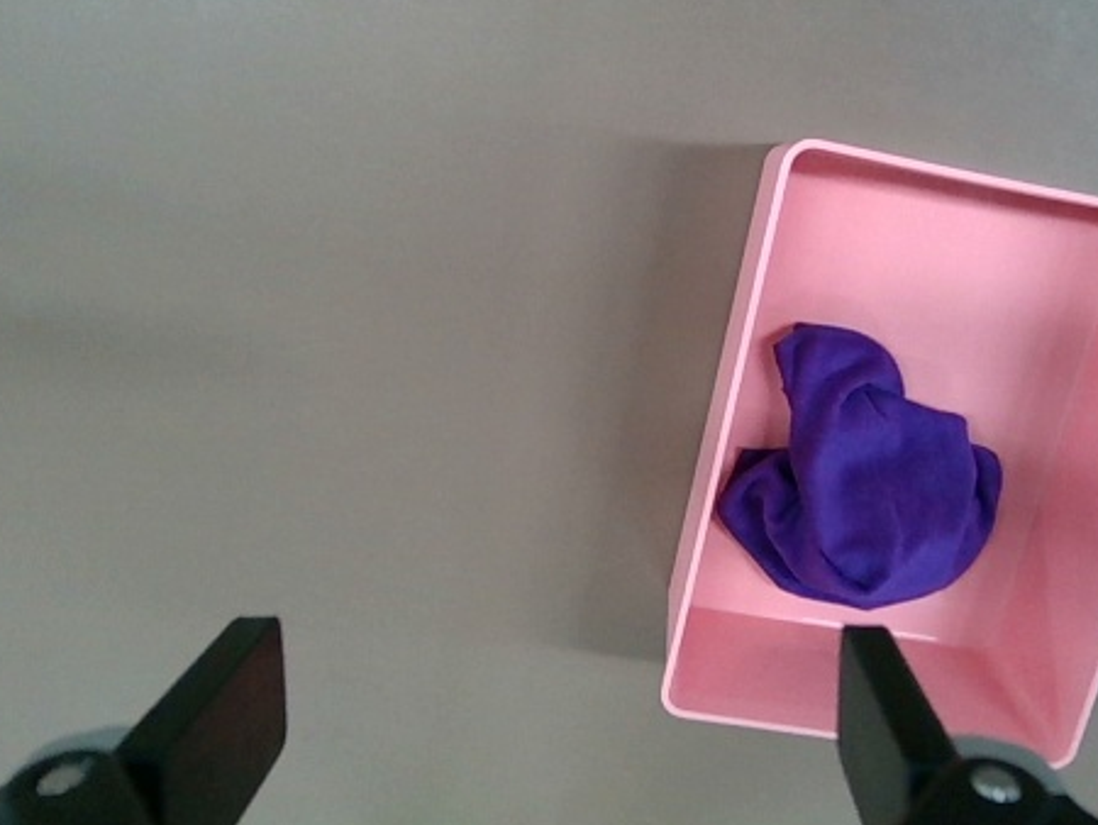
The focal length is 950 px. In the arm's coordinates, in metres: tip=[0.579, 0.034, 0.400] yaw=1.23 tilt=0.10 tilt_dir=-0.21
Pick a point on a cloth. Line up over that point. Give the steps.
Cloth: pixel (874, 513)
Spot straight below the gripper: (598, 254)
Error right in the picture ≈ 0.153 m
Error up in the picture ≈ -0.142 m
Picture right, in the arm's axes = (cos(yaw), sin(yaw)) = (cos(1.23), sin(1.23)) = (0.334, 0.942)
Picture up, in the arm's axes = (-sin(yaw), cos(yaw)) = (-0.942, 0.334)
Move = error right × picture right + error up × picture up = 0.153 × (0.334, 0.942) + (-0.142) × (-0.942, 0.334) = (0.185, 0.097) m
Goal = tip + move = (0.579, 0.034) + (0.185, 0.097) = (0.764, 0.131) m
Distance to move = √(0.185² + 0.097²) = 0.209 m
Lined up before the move (within 0.02 m)? 0.209 ≥ 0.02, so no
